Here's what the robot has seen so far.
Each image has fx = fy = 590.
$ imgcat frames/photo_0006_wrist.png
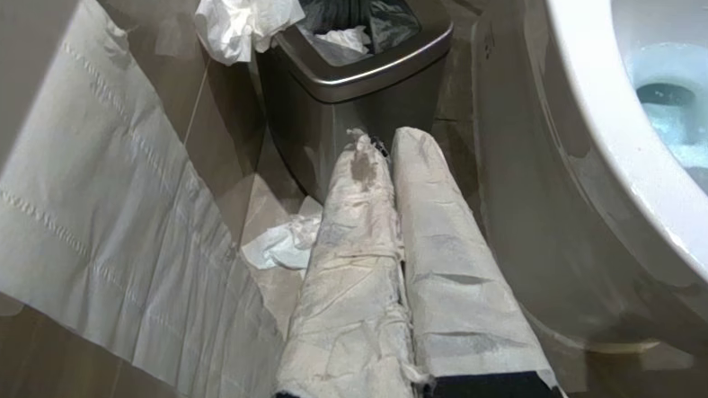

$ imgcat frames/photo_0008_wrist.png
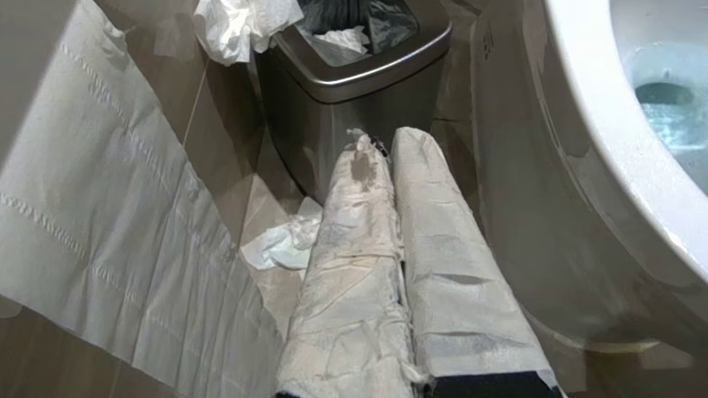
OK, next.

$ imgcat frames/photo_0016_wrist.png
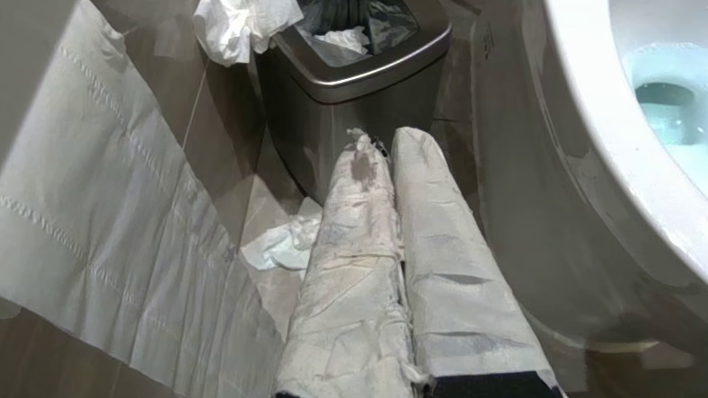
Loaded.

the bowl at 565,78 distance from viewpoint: 41.7 centimeters
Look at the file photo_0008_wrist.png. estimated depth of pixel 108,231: 21.4 centimeters
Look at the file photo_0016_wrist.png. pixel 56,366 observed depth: 36.3 centimeters
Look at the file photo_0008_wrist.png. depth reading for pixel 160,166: 24.8 centimeters
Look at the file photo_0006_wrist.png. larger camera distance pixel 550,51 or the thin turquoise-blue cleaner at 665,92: the thin turquoise-blue cleaner at 665,92
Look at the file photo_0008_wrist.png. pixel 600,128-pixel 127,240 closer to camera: pixel 127,240
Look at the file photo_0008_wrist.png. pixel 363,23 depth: 72.1 centimeters
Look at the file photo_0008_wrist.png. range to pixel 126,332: 23.5 centimeters
